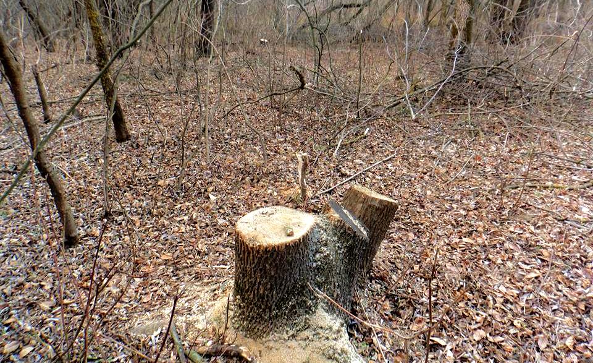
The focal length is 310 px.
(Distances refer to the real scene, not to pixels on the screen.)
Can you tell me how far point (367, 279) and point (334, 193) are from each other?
4.95 ft

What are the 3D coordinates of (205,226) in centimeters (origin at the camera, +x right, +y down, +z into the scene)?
(-102, 50, 350)

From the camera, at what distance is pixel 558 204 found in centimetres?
347

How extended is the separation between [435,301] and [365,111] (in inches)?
176

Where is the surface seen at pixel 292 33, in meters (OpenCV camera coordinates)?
(-0.08, -3.13, 6.63)

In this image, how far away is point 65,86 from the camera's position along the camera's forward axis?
7.21 m

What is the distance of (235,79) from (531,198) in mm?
5996

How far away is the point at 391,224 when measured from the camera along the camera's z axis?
3.46 m

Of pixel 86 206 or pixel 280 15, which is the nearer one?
pixel 86 206

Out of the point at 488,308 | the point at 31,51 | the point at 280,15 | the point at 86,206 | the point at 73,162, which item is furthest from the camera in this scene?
the point at 31,51

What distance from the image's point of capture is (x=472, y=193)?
385 cm

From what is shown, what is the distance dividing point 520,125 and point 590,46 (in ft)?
9.12

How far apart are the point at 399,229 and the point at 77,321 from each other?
9.71ft

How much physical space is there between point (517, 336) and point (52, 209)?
4.62 metres

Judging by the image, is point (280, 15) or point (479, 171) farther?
point (280, 15)

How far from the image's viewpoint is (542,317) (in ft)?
7.77

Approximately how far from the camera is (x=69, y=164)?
4.45 metres

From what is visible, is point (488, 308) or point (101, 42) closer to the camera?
point (488, 308)

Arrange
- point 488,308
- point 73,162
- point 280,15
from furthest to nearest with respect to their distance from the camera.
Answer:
1. point 280,15
2. point 73,162
3. point 488,308

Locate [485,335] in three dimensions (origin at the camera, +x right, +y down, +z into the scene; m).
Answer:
(1.39, 1.13, 2.30)

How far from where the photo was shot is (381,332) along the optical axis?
93.4 inches

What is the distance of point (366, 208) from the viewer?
2.38m

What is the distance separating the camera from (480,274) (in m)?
2.73
